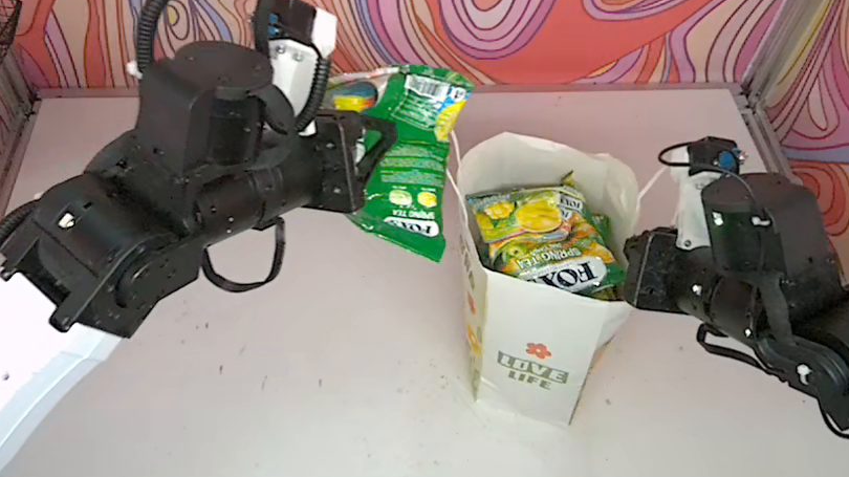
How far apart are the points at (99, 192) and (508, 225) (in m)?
0.49
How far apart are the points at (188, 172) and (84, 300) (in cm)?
8.6
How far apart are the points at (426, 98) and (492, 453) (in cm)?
48.4
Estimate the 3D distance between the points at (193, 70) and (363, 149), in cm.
19.4
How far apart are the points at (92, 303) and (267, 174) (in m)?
0.14
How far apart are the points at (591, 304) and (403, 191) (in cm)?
23.0
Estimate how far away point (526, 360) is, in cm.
79.3
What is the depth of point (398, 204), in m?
0.59
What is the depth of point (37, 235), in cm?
41.5
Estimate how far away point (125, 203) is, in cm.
42.9
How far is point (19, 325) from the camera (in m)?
0.40
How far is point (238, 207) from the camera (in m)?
0.48
